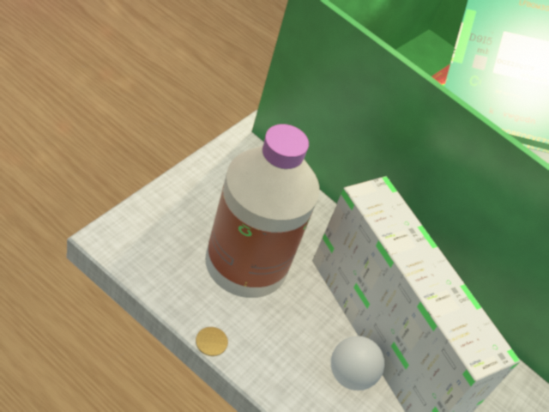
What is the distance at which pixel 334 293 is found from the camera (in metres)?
0.640

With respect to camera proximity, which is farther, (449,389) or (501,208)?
(501,208)

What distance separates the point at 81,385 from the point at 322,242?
0.968m

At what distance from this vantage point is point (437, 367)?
54.0cm

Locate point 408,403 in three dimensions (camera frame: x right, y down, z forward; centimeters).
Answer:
(9.9, 14.6, 58.3)

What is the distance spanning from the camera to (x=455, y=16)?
880 mm

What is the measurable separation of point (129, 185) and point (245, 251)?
1254 millimetres

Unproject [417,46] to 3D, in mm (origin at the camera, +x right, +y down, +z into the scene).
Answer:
(161, -179, 886)

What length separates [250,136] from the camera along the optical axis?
74.0cm

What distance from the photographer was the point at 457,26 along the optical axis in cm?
88.5

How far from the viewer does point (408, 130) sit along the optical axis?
0.610 metres

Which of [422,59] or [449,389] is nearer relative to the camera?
[449,389]

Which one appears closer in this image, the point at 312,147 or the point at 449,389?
the point at 449,389

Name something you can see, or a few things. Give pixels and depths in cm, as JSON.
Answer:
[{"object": "ball", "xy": [357, 363], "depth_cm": 56.6}, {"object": "box", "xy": [410, 303], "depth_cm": 55.0}]

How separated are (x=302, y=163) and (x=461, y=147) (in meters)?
0.123

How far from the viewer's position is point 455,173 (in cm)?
59.8

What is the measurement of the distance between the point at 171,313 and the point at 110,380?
3.104ft

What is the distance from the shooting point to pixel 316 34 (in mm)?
628
